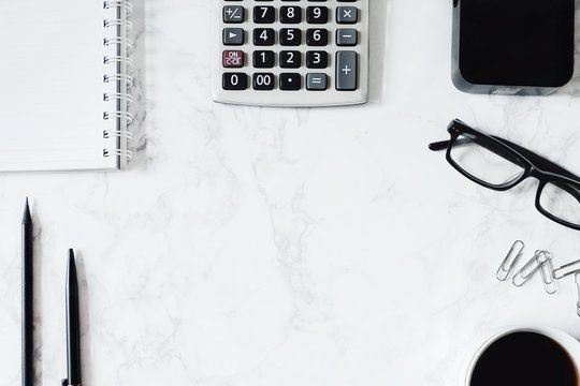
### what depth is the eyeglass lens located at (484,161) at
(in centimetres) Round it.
~70 centimetres

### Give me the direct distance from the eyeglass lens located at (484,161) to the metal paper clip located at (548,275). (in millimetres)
~87 millimetres

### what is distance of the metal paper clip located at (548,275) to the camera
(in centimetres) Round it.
~69 centimetres

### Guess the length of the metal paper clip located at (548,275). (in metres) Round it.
~0.03 metres

